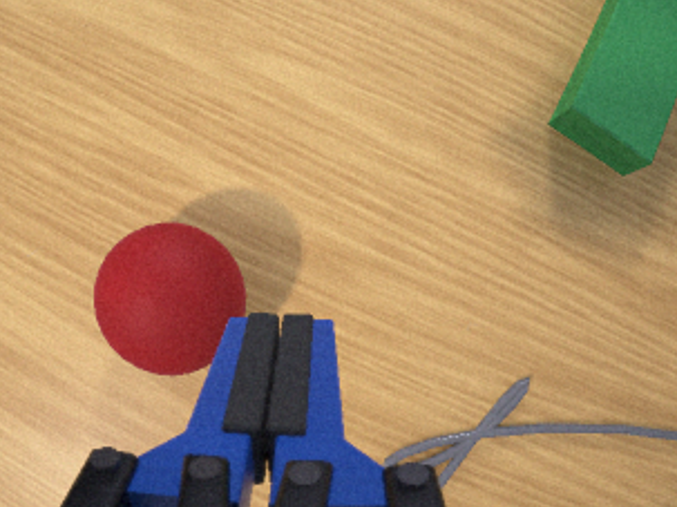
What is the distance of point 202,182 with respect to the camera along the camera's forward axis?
0.285 m

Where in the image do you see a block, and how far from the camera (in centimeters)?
(633,65), 26.8 centimeters

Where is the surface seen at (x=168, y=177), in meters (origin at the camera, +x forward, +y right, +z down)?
(0.284, -0.085, -0.038)

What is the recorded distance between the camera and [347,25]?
0.295 m

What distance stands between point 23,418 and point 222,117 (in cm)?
19.1

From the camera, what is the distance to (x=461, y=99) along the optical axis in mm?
295

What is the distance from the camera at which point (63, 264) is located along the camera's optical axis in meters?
0.278

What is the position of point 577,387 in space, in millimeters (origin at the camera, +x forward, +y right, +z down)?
(287, 125, 71)

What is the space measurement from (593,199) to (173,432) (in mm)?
248

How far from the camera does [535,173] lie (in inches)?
11.57

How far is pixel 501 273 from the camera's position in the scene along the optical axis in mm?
289

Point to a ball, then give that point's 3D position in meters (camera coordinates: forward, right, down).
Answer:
(168, 298), at (0.215, -0.064, 0.017)

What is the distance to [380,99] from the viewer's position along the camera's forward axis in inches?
11.52

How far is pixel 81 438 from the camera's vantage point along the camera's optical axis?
27.2cm
